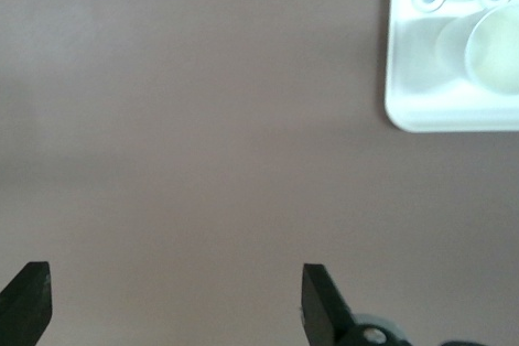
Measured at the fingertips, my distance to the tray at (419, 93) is 36.4 centimetres.
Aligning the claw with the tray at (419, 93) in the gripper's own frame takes 22.9 centimetres to the right and 7.1 centimetres up.
